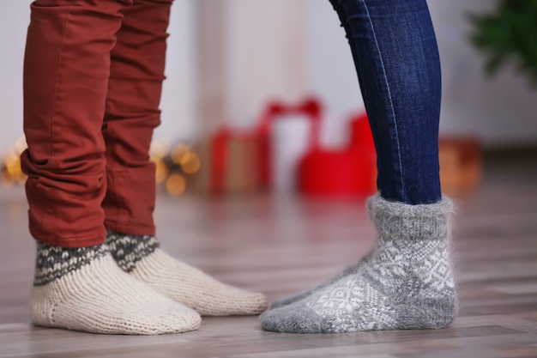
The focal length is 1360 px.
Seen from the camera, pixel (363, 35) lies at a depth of 169.5cm.
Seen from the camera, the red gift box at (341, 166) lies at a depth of 377.1cm.
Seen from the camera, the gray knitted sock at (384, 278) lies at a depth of 174.5cm.
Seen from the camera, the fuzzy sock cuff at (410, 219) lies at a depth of 171.1cm.
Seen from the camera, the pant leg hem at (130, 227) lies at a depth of 189.2cm.
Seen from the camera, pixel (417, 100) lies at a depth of 169.3cm.
